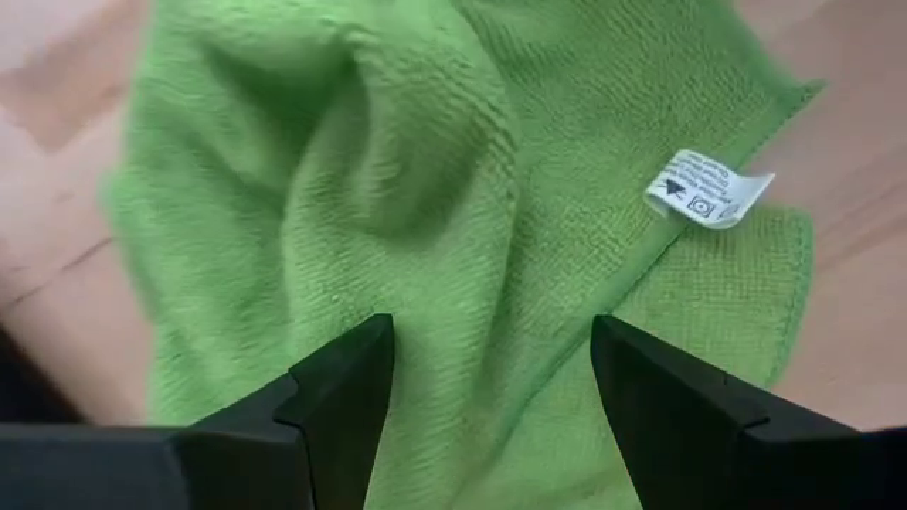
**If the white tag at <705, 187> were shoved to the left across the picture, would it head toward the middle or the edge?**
The middle.

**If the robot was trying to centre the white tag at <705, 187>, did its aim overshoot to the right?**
No.

